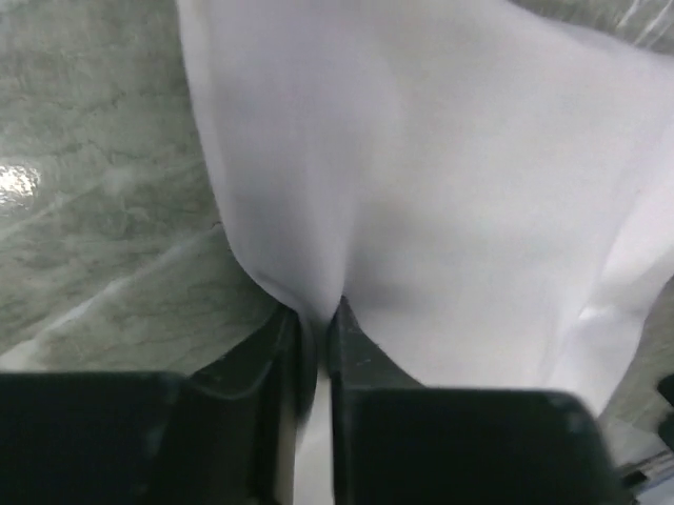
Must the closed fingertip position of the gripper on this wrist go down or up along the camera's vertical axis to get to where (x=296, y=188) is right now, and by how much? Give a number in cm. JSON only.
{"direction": "up", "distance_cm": 3.8}

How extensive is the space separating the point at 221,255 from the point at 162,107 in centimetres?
4.7

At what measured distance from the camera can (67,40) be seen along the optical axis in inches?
3.62

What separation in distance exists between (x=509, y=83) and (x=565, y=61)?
0.022 metres

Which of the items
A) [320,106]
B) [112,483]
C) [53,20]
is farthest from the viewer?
[320,106]

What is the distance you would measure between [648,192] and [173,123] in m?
0.193

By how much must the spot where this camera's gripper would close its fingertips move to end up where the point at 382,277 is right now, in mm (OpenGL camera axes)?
(23, 10, -3)

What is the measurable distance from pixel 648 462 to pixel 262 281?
0.576 meters

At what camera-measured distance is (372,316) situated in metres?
0.160

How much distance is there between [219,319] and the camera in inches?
5.68

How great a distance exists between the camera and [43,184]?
0.103m

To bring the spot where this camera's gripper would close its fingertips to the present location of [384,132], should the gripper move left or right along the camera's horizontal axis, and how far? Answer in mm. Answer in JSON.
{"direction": "right", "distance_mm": 21}

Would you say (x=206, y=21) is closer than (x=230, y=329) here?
Yes

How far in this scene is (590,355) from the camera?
23.0cm

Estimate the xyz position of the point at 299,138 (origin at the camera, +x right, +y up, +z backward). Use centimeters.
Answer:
(-1.0, 3.4, -11.9)

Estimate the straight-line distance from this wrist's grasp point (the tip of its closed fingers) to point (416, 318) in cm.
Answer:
4.4

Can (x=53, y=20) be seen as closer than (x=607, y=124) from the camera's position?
Yes

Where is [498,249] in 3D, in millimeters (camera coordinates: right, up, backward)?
(65, 2, -165)

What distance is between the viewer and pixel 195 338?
144 mm

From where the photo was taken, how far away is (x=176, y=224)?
12.2 centimetres

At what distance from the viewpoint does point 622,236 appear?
0.189 metres

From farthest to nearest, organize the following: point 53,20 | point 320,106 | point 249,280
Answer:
1. point 249,280
2. point 320,106
3. point 53,20

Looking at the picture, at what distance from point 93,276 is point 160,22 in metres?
0.072

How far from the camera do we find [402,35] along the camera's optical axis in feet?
0.380

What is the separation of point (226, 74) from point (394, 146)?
0.180 ft

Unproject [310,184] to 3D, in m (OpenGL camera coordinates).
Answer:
(-0.008, 0.021, -0.125)
